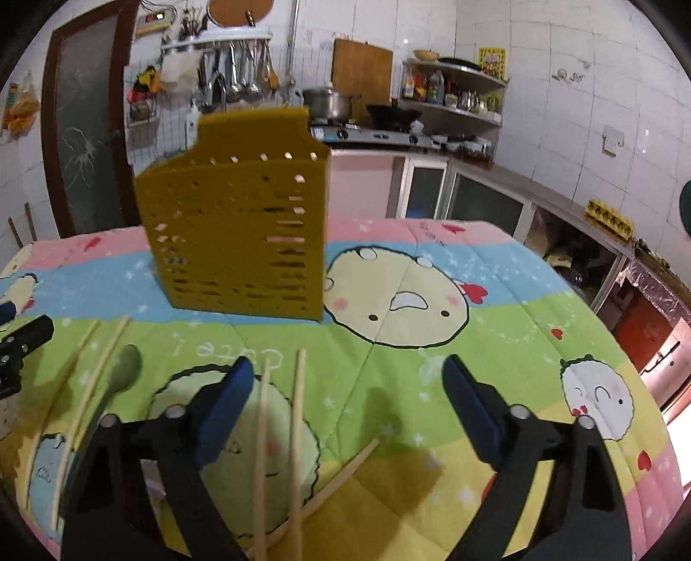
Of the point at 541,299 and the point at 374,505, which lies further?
the point at 541,299

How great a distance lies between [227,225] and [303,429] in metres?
0.14

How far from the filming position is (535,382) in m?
0.16

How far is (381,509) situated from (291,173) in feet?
0.67

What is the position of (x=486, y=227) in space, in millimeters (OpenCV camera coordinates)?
(233, -94, 395)

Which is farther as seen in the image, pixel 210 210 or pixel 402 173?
pixel 402 173

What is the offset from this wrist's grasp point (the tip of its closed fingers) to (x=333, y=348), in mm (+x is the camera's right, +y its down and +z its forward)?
(-11, 13, 68)

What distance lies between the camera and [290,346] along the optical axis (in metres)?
0.20

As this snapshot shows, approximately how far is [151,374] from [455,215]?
157.7cm

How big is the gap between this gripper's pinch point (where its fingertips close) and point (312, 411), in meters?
0.06

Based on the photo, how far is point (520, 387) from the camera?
0.524 feet

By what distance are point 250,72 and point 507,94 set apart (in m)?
1.67

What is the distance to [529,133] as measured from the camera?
1.25 metres

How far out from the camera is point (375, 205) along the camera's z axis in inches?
53.51

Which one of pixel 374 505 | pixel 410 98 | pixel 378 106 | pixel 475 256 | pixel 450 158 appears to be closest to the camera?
pixel 374 505

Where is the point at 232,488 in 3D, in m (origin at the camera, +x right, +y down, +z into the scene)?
(-0.062, 0.112, 0.103)

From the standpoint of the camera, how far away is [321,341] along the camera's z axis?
0.665ft

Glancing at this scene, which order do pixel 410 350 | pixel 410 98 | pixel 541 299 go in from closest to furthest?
pixel 410 350 < pixel 541 299 < pixel 410 98

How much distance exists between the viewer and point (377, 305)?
23.4cm

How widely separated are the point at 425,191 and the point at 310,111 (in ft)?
2.47

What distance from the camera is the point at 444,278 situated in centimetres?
27.0

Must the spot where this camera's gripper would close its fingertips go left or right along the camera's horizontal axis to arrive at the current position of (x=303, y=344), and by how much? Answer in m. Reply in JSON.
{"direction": "left", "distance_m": 0.034}

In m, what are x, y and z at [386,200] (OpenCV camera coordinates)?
(0.217, -0.450, 1.377)

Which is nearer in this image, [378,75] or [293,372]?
[293,372]

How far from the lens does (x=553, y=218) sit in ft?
3.27

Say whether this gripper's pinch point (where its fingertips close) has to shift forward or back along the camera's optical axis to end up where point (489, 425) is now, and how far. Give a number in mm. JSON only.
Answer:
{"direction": "back", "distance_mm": 51}

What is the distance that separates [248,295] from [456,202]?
4.815ft
